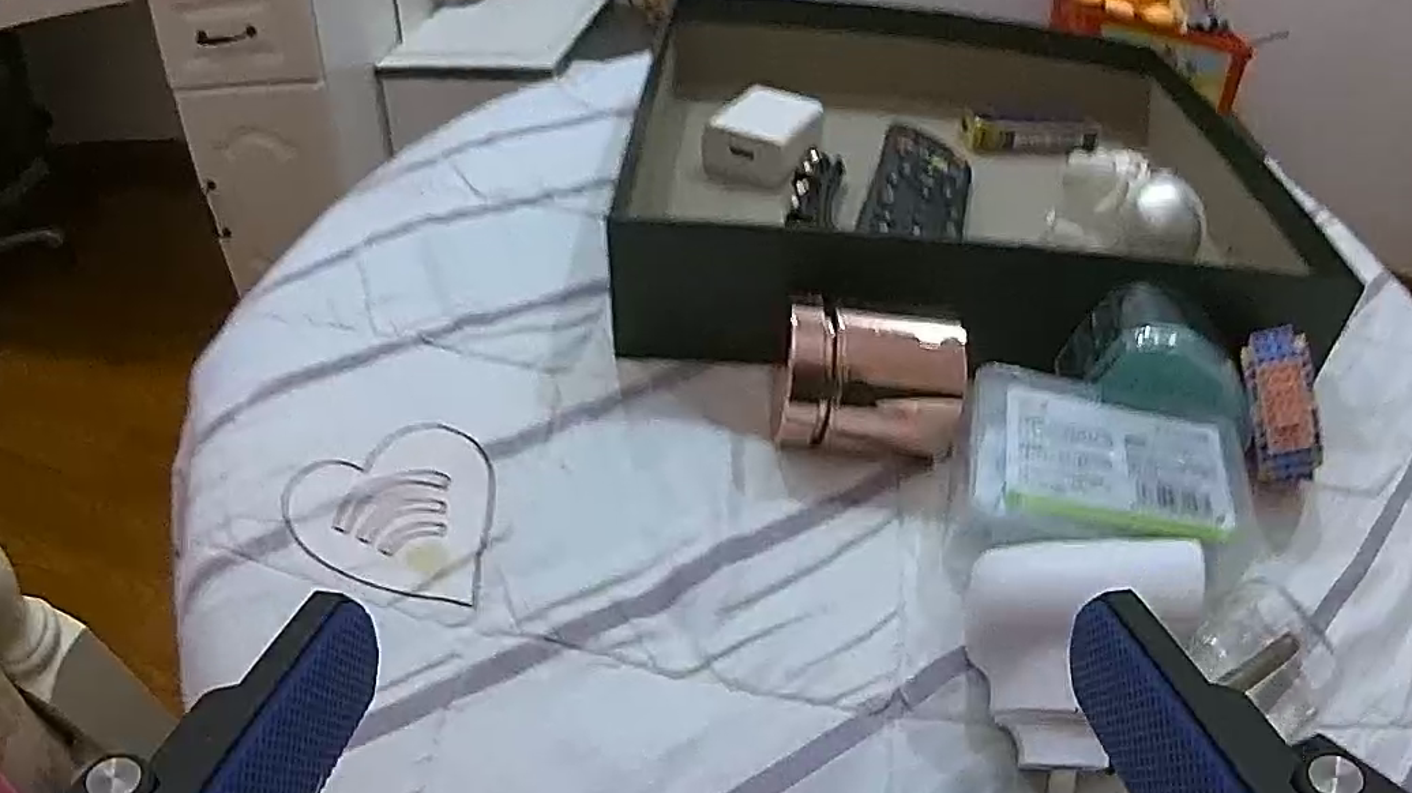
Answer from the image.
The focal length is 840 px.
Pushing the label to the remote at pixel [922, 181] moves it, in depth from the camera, farther
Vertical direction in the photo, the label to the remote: up.
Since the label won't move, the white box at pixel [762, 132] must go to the right in the image to meet it.
